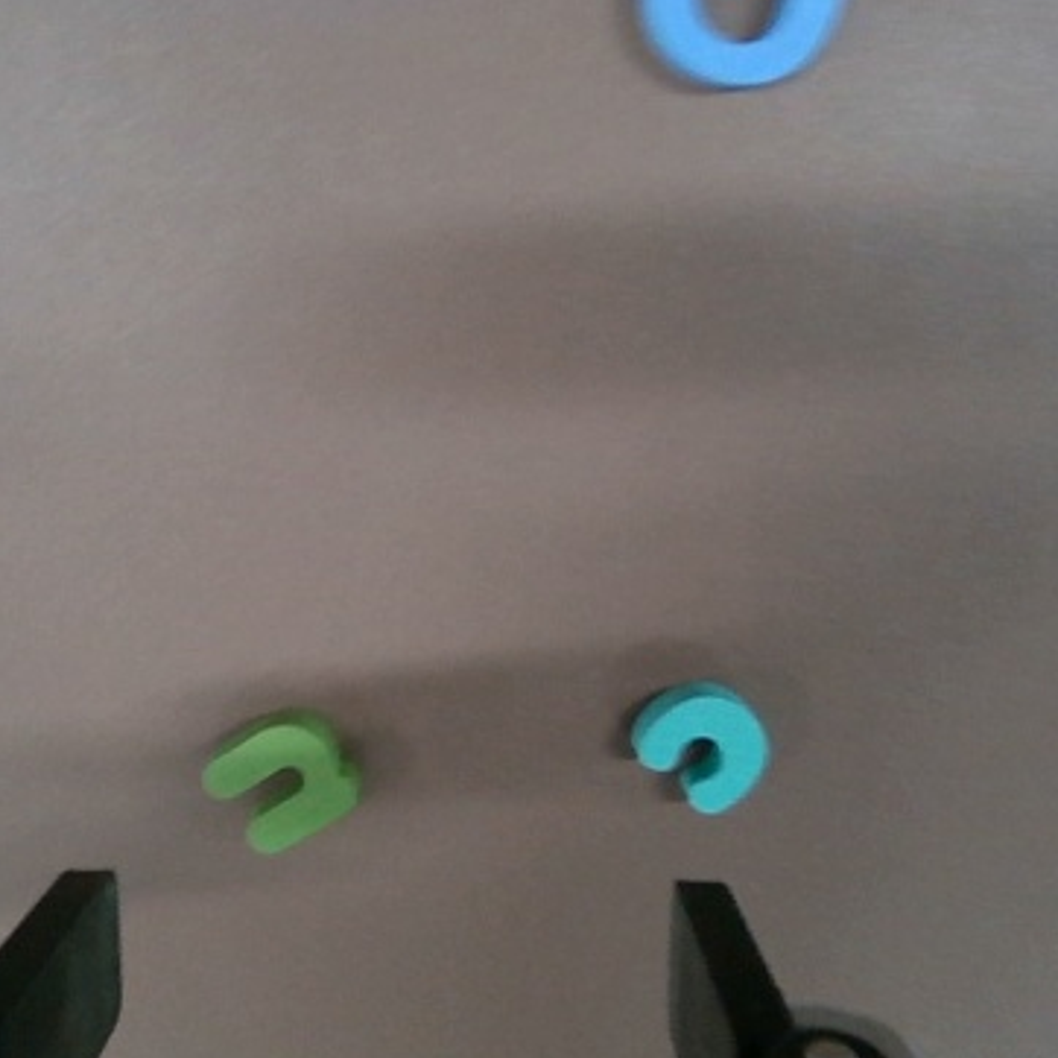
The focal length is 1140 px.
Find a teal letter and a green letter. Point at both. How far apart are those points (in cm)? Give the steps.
Teal letter: pixel (705, 752), depth ≈ 23.2 cm
Green letter: pixel (325, 793), depth ≈ 21.9 cm
Offset across the image ≈ 7.6 cm
Depth offset = 23.2 − 21.9 = 1.3 cm
Distance = √(offset across the image² + depth offset²) = √(7.6² + 1.3²) = 7.7 cm
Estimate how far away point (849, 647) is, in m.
0.23
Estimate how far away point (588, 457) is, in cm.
21.8
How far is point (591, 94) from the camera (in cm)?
20.2
